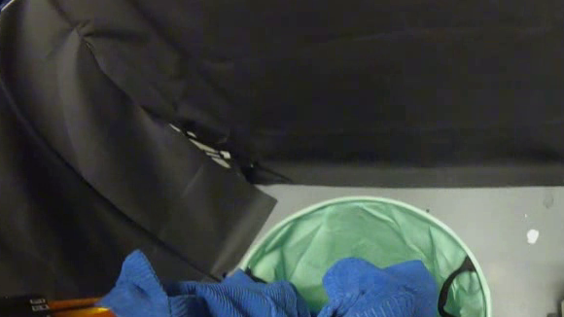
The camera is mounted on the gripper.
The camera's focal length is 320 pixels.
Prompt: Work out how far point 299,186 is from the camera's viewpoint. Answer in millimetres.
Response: Depth: 1231 millimetres.

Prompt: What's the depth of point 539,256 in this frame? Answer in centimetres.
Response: Maybe 71.7 centimetres.

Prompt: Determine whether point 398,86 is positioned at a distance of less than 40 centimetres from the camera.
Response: no

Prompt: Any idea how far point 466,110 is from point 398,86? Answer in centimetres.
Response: Just about 21.4 centimetres.

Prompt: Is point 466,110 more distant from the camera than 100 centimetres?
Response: no

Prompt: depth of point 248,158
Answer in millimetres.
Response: Close to 1131 millimetres.

